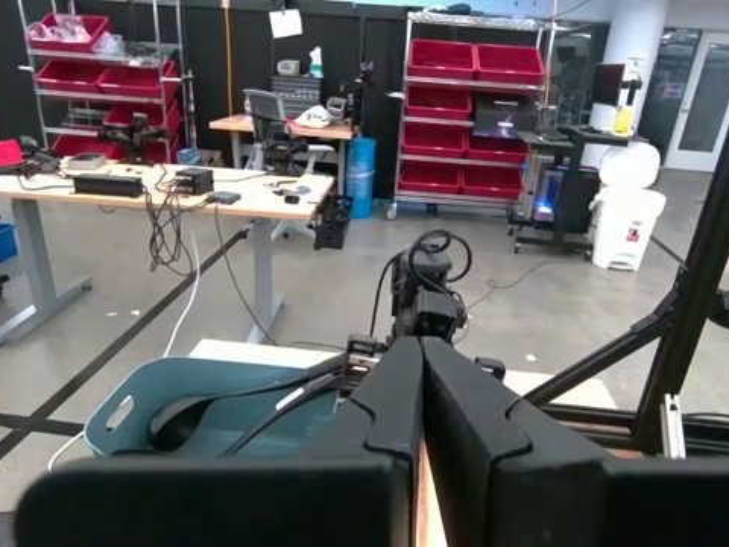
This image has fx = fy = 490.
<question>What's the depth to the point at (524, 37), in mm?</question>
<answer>Roughly 4429 mm</answer>
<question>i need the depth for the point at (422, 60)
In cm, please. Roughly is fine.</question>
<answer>Roughly 446 cm</answer>
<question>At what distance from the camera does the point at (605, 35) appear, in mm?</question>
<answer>Roughly 4370 mm</answer>
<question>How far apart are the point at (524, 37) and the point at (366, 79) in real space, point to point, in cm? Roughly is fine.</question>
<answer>Roughly 149 cm</answer>
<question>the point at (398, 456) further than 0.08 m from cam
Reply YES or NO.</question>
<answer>NO</answer>
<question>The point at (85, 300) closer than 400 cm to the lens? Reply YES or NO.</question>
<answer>YES</answer>
